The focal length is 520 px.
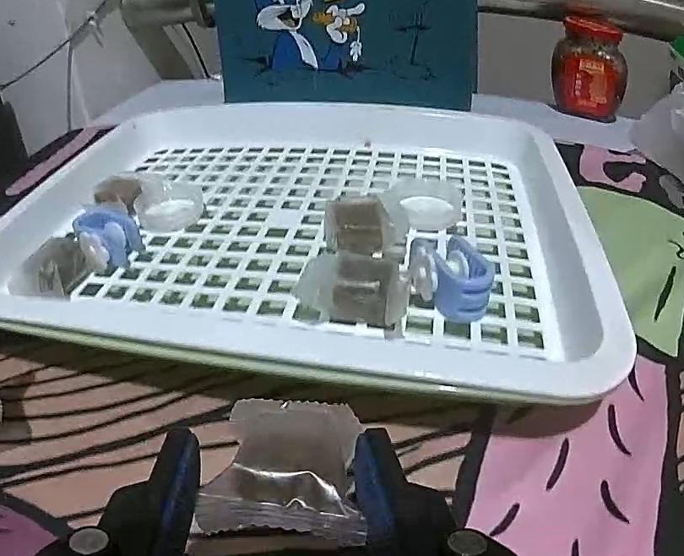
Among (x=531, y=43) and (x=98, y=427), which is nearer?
(x=98, y=427)

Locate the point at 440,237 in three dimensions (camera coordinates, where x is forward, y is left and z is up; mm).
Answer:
(263, -51, 21)

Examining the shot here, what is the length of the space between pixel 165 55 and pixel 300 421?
692 millimetres

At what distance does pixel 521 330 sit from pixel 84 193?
0.277 metres

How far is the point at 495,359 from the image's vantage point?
15.8 centimetres

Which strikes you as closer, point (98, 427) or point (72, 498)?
point (72, 498)

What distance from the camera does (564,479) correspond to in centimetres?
16.0

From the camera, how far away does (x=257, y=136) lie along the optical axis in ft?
1.231

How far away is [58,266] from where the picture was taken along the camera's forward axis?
220 millimetres

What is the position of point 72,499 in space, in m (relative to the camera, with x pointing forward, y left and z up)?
(0.153, 0.094, -0.078)

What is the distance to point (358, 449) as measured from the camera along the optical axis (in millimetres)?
116

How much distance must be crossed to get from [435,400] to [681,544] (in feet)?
0.365

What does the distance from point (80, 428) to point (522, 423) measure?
0.171m

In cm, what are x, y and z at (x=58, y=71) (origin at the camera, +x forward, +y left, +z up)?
(50.3, 31.9, 24.7)

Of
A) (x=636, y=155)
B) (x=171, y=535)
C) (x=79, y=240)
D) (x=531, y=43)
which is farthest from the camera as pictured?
(x=531, y=43)

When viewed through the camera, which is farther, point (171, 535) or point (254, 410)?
point (254, 410)

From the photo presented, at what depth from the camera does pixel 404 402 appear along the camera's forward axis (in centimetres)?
19.2

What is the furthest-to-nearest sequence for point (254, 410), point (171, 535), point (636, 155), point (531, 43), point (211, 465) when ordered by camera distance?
point (531, 43) → point (636, 155) → point (211, 465) → point (254, 410) → point (171, 535)

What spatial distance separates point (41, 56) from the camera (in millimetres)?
492

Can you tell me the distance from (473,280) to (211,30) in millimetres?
755

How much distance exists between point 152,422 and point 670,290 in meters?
0.263

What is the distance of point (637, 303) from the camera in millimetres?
234

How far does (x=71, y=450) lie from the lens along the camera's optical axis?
0.170m
